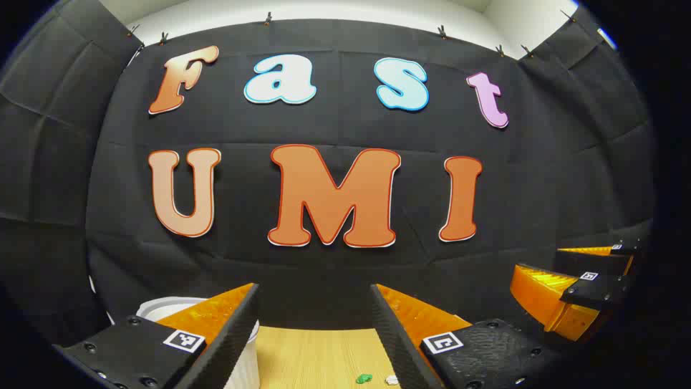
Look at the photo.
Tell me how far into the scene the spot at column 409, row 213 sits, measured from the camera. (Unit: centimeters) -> 70.2 cm
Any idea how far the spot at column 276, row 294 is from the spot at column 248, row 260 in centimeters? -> 16.0 cm
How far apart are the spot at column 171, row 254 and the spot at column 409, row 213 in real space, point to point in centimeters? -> 81.6 cm
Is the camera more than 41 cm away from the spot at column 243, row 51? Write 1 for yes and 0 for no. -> 1
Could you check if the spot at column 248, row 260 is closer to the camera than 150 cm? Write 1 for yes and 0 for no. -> 1
